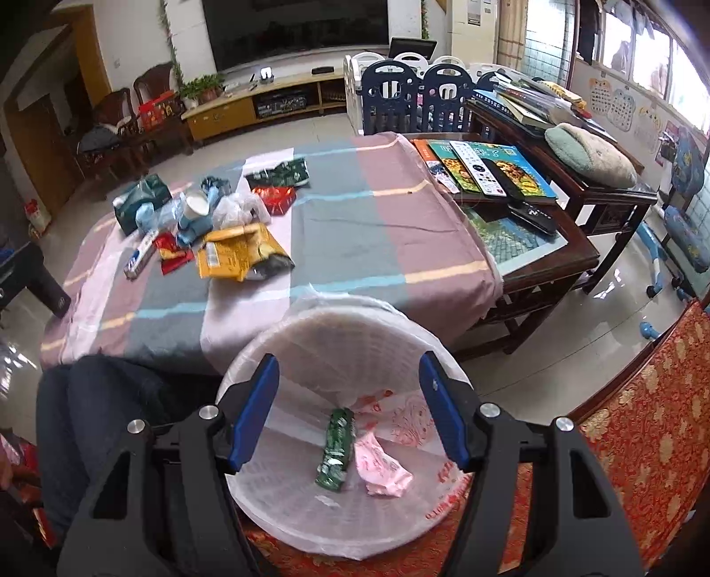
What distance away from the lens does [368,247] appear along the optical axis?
0.401m

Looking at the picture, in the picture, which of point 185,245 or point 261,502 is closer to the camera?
point 261,502

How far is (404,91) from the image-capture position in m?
1.303

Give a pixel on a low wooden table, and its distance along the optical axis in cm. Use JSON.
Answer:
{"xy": [566, 255], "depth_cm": 37.6}

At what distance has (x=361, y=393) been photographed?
0.420 metres

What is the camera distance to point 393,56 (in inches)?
75.14

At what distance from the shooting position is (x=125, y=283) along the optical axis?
1.323ft

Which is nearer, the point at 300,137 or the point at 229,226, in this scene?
the point at 229,226

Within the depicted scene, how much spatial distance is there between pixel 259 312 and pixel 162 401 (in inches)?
7.86

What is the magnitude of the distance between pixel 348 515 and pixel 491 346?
624 millimetres

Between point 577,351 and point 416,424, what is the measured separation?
0.808 meters

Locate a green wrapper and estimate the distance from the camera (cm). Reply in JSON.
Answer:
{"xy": [337, 448], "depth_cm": 37.1}

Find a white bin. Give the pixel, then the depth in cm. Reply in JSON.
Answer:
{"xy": [284, 337], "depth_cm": 31.6}

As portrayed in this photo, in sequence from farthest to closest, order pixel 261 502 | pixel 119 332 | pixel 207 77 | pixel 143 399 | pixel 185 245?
1. pixel 207 77
2. pixel 185 245
3. pixel 119 332
4. pixel 143 399
5. pixel 261 502

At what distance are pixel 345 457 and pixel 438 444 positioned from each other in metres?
0.167

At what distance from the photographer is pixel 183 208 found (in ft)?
1.347

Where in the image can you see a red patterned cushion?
[643, 421]

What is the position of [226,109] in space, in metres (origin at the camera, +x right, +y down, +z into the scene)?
(-1.074, -1.524, 1.791)

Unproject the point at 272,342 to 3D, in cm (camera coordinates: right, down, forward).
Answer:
(-9.4, 6.5, 31.1)

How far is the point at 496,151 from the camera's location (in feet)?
1.786

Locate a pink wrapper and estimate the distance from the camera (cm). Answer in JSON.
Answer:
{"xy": [381, 465], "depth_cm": 32.7}

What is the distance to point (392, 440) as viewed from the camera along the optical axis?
0.374 metres
